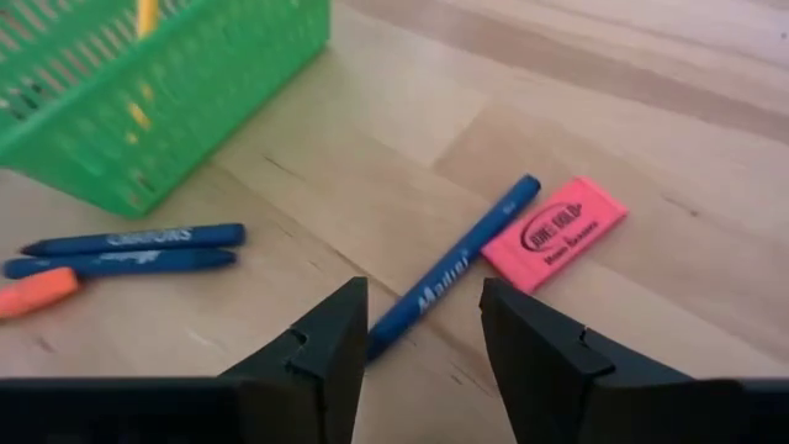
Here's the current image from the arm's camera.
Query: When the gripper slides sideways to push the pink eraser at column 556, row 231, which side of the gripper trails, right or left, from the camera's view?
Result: Left
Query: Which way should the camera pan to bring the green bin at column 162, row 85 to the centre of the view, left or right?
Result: Left
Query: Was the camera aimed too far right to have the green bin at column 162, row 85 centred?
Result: Yes
